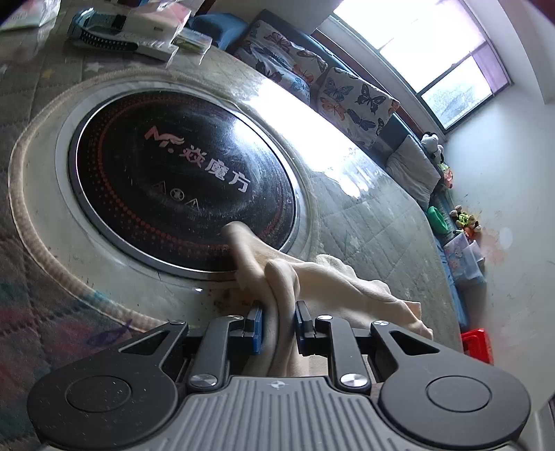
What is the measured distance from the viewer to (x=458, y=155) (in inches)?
91.79

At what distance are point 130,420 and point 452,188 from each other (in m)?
3.019

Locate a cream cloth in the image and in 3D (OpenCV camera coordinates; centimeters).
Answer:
[312, 278], at (2.5, 2.5, 19.1)

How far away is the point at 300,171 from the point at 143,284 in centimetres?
24.1

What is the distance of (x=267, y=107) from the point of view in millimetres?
365

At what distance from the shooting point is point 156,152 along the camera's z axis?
19.6cm

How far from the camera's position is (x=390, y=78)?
2107 millimetres

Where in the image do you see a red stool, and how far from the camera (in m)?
(479, 343), 1.238 m

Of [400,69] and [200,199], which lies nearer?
[200,199]

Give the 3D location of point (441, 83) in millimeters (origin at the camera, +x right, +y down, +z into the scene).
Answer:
(1882, -1875, 2118)

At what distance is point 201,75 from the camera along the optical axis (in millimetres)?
301

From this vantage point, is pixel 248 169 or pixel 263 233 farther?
pixel 248 169

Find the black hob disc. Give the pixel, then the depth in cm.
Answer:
[180, 180], 19.9 cm

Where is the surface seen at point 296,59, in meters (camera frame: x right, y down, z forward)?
(0.119, -1.257, 1.427)

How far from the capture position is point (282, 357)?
12.5 cm

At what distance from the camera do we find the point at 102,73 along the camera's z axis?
18.8 centimetres

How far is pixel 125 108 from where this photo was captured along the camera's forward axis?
19.4 centimetres

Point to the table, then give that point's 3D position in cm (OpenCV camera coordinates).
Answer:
(375,222), at (15.3, -3.5, 39.2)

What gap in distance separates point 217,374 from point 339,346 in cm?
4.0

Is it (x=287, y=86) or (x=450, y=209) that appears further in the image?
(x=450, y=209)

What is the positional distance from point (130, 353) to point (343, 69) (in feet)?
6.780

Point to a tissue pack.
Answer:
[132, 38]
